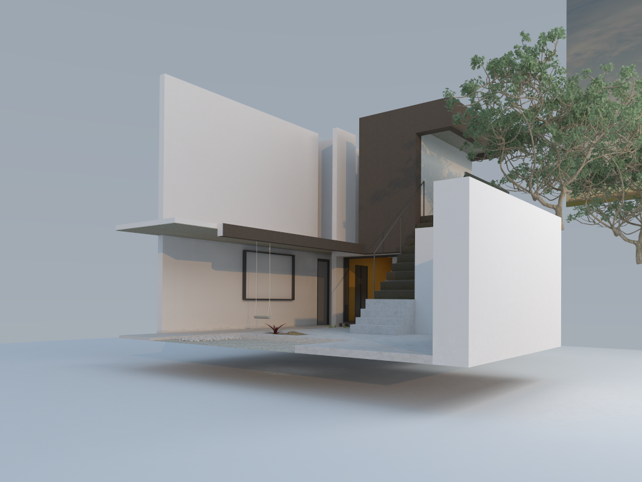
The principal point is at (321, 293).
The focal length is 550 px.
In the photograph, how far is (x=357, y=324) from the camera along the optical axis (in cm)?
1179

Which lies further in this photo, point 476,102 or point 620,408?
point 476,102

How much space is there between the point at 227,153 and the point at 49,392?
756cm

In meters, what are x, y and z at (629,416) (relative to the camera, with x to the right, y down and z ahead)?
(3.94, 1.57, 7.08)

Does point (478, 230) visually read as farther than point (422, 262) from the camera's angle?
No

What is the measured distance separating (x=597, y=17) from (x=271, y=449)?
24703 mm

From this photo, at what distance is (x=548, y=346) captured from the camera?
31.3 ft

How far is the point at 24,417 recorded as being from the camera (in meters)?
6.78

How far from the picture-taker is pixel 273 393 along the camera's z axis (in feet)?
28.1

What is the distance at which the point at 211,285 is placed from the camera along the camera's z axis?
1345 cm

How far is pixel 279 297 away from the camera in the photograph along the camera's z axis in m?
15.4

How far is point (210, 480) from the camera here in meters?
4.46

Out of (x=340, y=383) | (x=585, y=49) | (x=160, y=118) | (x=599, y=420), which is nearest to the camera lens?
(x=599, y=420)

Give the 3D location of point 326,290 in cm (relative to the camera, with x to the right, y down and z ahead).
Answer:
(17, -10, 1717)

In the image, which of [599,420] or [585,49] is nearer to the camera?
[599,420]

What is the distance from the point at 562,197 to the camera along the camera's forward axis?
1204 centimetres

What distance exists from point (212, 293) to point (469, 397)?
7.23m

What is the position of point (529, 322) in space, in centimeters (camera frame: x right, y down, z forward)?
(328, 46, 870)

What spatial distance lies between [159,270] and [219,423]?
6.68 m

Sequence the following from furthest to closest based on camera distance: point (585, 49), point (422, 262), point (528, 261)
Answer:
point (585, 49) → point (422, 262) → point (528, 261)

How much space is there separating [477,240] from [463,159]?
10.3 metres

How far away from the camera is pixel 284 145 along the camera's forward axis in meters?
15.6

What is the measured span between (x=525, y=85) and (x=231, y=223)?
7.37m
